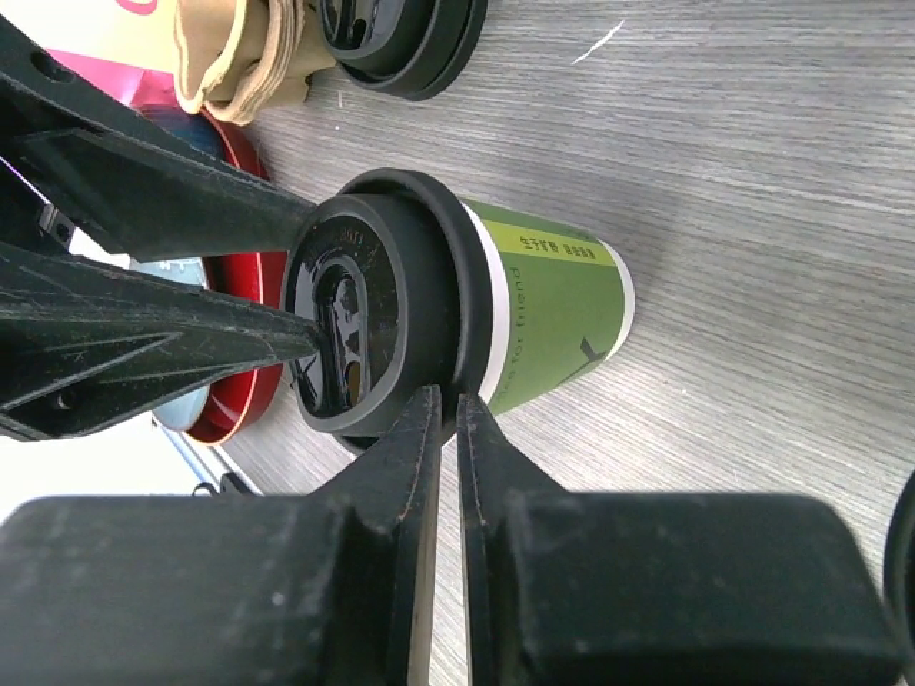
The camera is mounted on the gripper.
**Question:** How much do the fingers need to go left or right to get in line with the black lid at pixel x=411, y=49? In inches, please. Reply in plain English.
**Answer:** The left/right gap between the gripper fingers and the black lid at pixel x=411, y=49 measures 0.8 inches left.

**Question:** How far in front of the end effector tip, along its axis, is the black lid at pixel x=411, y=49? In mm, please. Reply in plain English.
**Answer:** The forward distance from the fingertips along the tool axis to the black lid at pixel x=411, y=49 is 198 millimeters.

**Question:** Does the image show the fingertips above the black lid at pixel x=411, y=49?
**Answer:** No.

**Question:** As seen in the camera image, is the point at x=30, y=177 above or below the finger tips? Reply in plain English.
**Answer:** In the camera image, the point at x=30, y=177 is above the finger tips.

